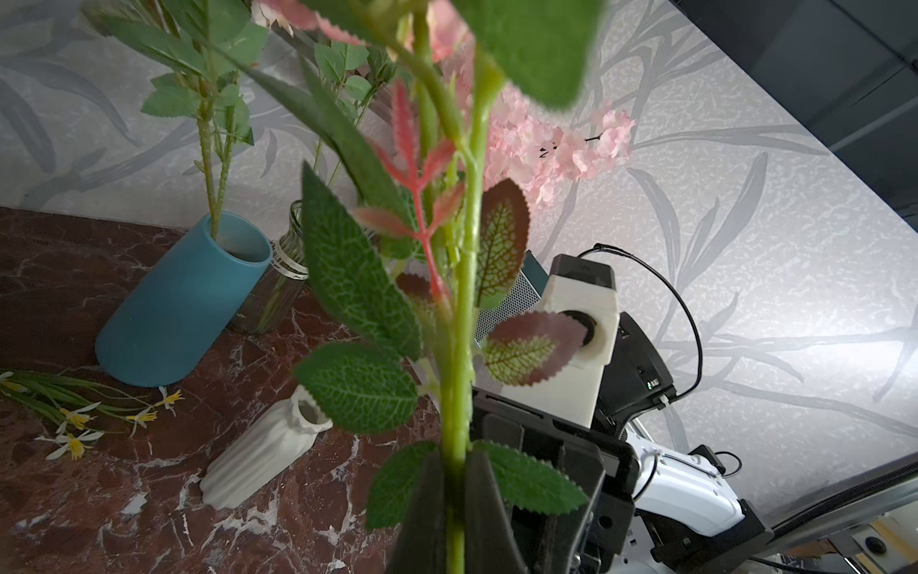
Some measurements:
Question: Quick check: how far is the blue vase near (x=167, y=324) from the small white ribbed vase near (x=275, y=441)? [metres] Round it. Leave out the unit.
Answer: 0.17

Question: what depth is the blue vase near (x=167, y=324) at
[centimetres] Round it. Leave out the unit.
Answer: 34

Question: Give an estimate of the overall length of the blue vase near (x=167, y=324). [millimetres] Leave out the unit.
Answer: 221

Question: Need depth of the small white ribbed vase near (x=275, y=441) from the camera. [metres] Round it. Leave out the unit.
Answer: 0.32

